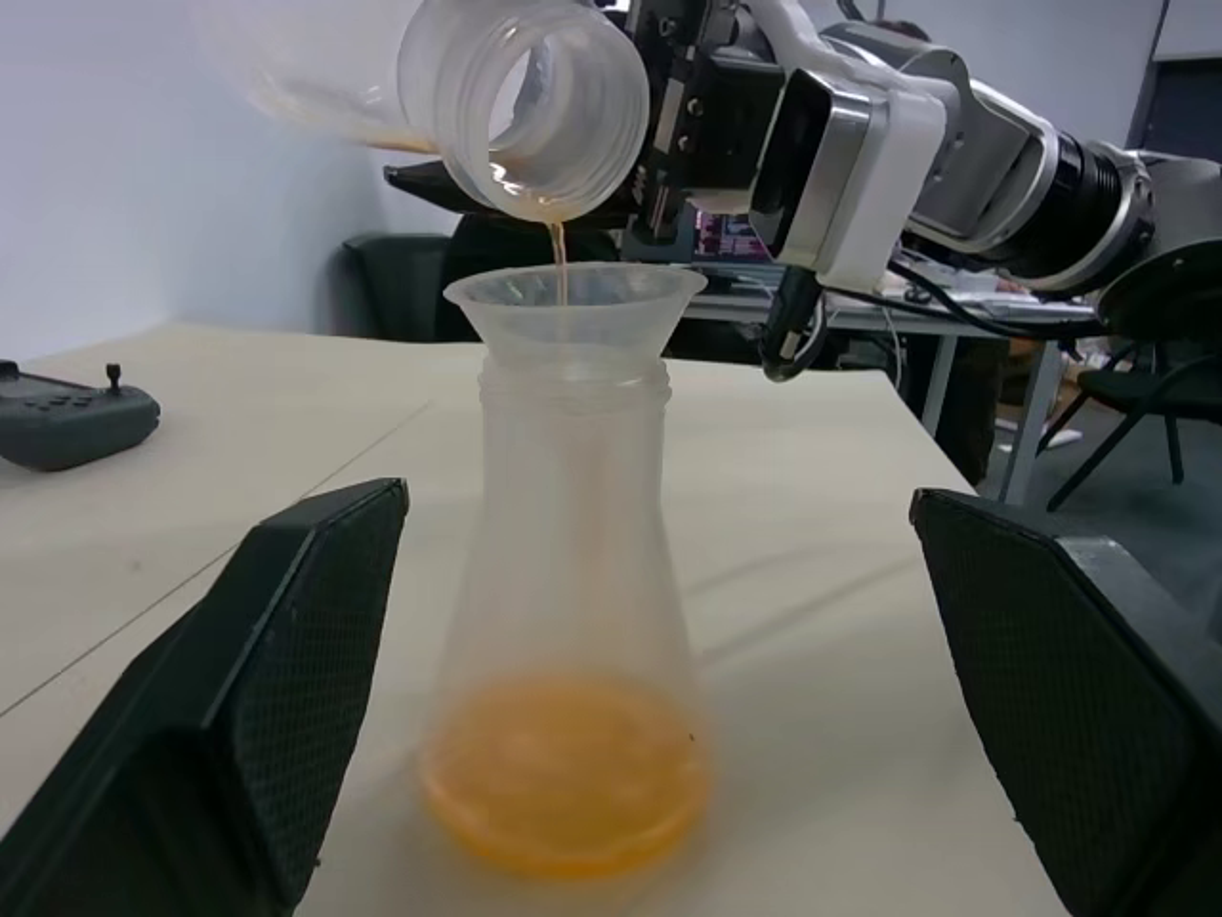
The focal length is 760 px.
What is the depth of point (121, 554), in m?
0.35
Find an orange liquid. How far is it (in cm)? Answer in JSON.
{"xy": [558, 774], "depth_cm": 21.7}
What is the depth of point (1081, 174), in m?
0.27
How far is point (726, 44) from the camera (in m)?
0.19
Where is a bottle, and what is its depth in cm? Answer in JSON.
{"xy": [413, 75], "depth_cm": 18.1}
